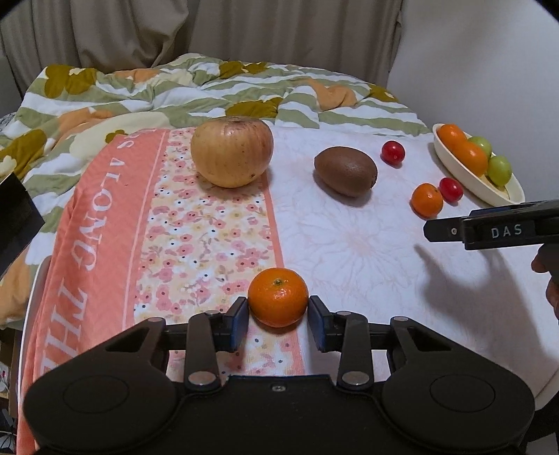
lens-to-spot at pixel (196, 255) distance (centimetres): 19
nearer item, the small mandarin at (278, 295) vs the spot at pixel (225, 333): spot at pixel (225, 333)
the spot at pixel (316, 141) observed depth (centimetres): 30
